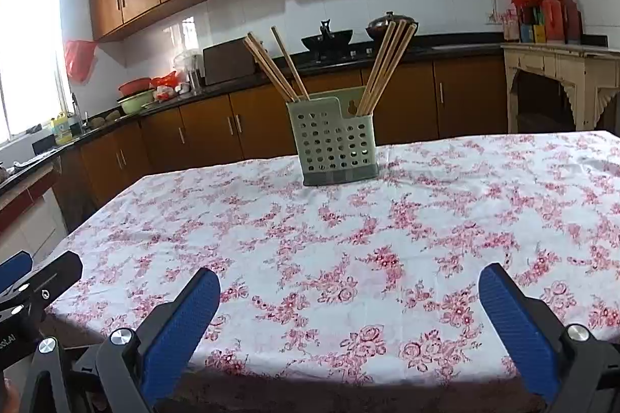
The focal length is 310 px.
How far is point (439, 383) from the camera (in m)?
0.19
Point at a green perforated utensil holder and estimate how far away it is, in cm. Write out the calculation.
Location: (335, 141)
Opposite edges: (296, 143), (373, 131)
Apparent size = sqrt((373 - 296)^2 + (143 - 131)^2) = 78 px
Actual size ≈ 12.5 cm
Distance = focal length * actual size / apparent size = 310 * 12.5 / 78 = 49.7 cm
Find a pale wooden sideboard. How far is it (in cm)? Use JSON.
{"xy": [591, 75], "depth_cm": 71.7}
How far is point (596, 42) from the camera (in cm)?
138.8
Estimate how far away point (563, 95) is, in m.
1.46
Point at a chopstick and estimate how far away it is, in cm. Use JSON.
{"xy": [385, 75], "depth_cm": 43.7}
